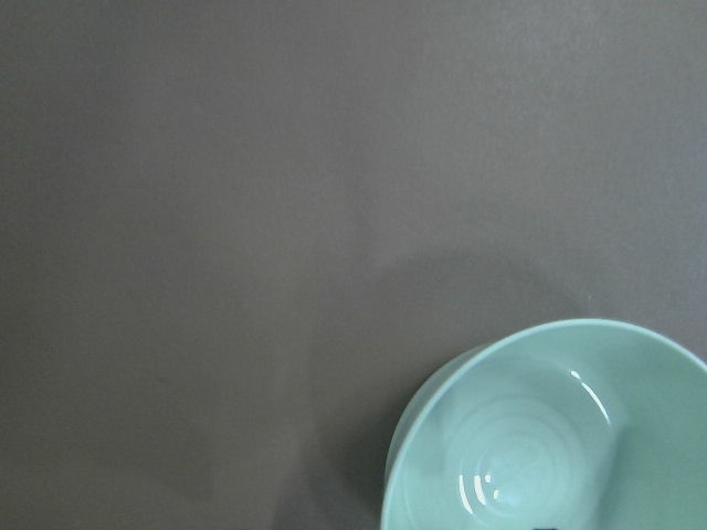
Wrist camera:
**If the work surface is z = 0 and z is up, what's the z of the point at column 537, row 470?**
0.0 cm.

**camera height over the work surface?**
17.8 cm.

